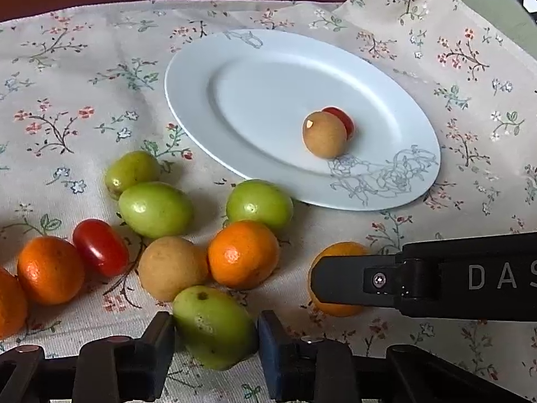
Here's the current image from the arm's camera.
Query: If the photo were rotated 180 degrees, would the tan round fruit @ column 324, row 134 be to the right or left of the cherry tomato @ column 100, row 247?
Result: Left
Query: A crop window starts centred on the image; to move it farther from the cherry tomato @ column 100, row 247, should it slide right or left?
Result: Right
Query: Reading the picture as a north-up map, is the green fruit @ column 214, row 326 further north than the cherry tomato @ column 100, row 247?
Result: No
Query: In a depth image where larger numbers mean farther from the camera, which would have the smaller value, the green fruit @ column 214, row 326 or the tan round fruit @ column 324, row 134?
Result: The green fruit
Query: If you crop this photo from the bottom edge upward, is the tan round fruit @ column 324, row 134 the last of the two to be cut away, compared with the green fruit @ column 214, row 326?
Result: Yes
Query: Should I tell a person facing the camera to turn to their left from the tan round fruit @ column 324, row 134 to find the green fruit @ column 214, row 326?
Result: No
